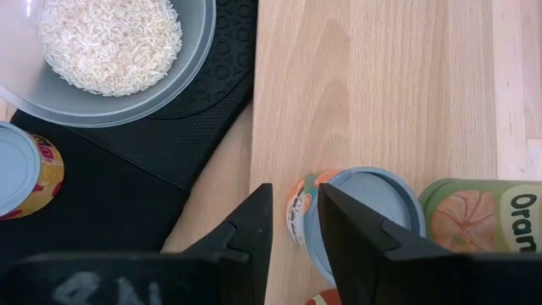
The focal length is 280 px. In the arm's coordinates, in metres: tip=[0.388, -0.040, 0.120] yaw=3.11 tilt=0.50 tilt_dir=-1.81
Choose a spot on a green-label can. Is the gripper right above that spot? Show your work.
Green-label can: pixel (483, 212)
Where the gripper would land: (270, 194)
Offset right in the picture ≈ 0.114 m
Offset up in the picture ≈ -0.009 m
Picture right, in the arm's axes = (cos(yaw), sin(yaw)) = (cos(3.11), sin(3.11)) = (-1.000, 0.032)
Picture up, in the arm's axes = (-sin(yaw), cos(yaw)) = (-0.032, -1.000)
Move = offset right × picture right + offset up × picture up = 0.114 × (-1.000, 0.032) + (-0.009) × (-0.032, -1.000) = (-0.114, 0.013) m
Target = tip + move = (0.388, -0.040) + (-0.114, 0.013) = (0.274, -0.027) m
Distance to move = √((-0.114)² + 0.013²) = 0.115 m
Lined up (within 0.02 m)? 0.115 ≥ 0.02, so no
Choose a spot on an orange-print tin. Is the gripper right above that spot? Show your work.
Orange-print tin: pixel (30, 159)
Where the gripper would land: (270, 194)
Offset right in the picture ≈ -0.157 m
Offset up in the picture ≈ 0.021 m
Picture right, in the arm's axes = (cos(yaw), sin(yaw)) = (cos(3.11), sin(3.11)) = (-1.000, 0.032)
Picture up, in the arm's axes = (-sin(yaw), cos(yaw)) = (-0.032, -1.000)
Move = offset right × picture right + offset up × picture up = -0.157 × (-1.000, 0.032) + 0.021 × (-0.032, -1.000) = (0.156, -0.026) m
Target = tip + move = (0.388, -0.040) + (0.156, -0.026) = (0.544, -0.066) m
Distance to move = √(0.156² + (-0.026)²) = 0.158 m
Lined up (within 0.02 m)? 0.158 ≥ 0.02, so no
